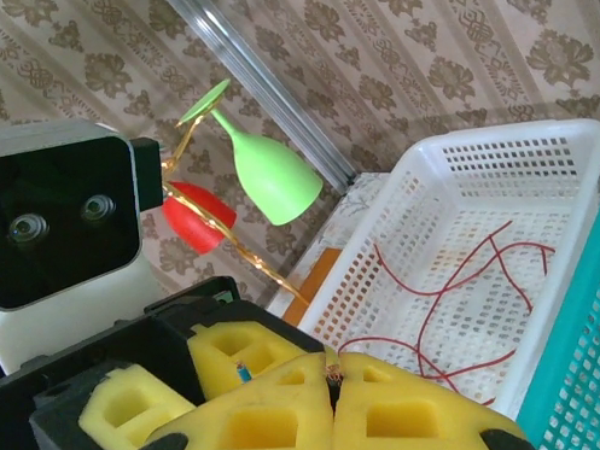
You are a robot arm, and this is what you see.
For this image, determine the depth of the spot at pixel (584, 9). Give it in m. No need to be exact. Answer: 0.40m
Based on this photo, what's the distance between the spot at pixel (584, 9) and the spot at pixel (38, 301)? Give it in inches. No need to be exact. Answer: 19in
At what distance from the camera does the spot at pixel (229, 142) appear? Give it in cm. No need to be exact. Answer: 83cm
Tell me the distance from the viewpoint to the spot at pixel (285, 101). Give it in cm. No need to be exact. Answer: 85cm
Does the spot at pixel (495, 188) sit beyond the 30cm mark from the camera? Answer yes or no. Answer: Yes
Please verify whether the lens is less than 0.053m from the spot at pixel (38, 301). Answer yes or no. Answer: No
